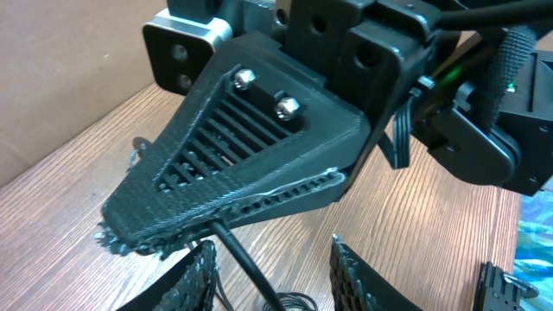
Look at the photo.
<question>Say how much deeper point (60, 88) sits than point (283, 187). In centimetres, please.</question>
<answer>About 34.9 cm.</answer>
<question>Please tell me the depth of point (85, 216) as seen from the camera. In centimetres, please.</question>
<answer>About 44.0 cm.</answer>
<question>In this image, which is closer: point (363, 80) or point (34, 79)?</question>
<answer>Point (363, 80).</answer>
